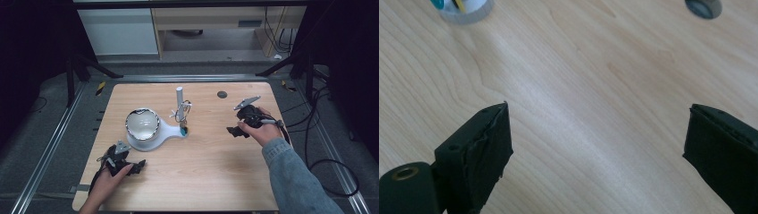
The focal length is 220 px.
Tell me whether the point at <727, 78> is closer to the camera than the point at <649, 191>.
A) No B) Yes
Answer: A)
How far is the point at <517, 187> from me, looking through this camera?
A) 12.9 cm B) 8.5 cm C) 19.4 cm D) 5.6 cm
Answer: C)
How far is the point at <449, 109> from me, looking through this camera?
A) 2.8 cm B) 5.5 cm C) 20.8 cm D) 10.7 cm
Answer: C)
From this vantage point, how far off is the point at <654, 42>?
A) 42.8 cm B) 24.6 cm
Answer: B)
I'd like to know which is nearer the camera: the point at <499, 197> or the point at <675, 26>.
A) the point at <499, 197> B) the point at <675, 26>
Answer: A)
